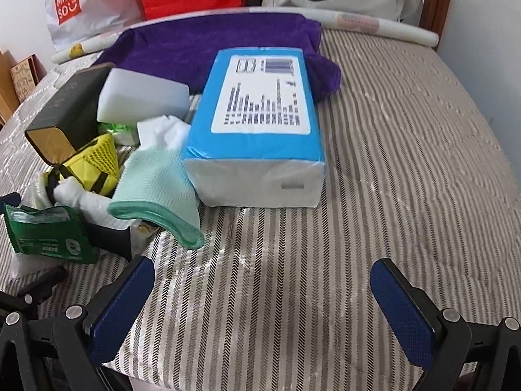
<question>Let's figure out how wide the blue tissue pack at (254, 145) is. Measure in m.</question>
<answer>It's about 0.085 metres across.</answer>
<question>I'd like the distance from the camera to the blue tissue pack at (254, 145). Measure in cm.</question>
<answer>Roughly 15.4 centimetres from the viewpoint.</answer>
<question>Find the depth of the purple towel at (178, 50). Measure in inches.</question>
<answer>I'd say 14.3 inches.</answer>
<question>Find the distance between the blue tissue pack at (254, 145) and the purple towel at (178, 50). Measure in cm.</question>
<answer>Straight line: 31.8 centimetres.</answer>
